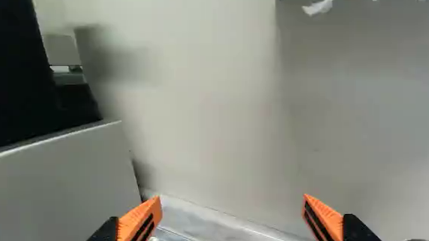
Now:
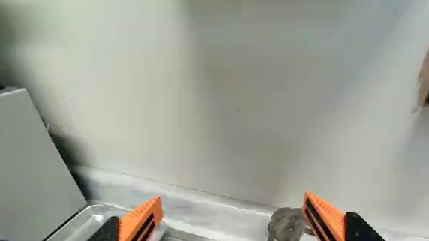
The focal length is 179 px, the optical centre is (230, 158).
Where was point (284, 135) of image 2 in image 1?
[363, 178]
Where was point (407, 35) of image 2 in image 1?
out of view
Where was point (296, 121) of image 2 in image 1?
[378, 165]
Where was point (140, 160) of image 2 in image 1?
[203, 189]
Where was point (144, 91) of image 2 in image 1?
[223, 129]
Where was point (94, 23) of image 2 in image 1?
[190, 72]
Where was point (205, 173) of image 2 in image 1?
[269, 207]
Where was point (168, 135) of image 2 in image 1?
[237, 168]
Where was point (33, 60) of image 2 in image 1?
[126, 97]
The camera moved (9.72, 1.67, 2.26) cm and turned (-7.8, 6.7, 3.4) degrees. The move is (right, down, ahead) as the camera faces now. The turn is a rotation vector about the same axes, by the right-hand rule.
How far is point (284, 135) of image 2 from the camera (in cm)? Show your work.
Match in image 1: (363, 178)
Lens distortion: small
Corrected for the turn = (363, 178) rotated by (7.8, -6.7, -3.4) degrees = (333, 146)
Disparity in x = 333 − 284 = 49 px
Pixels from centre = 333 − 230 = 103 px
Depth = (focal length × move right − pixels from centre × move ahead) / disparity = (179 × 9.72 − 103 × 2.26) / 49 = (1739.88 − 232.78) / 49 = 1507.1 / 49 = 30.8 cm
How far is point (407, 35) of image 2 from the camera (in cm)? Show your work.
Match in image 1: out of view, so can't triangulate
Depth ≈ 20.2 cm
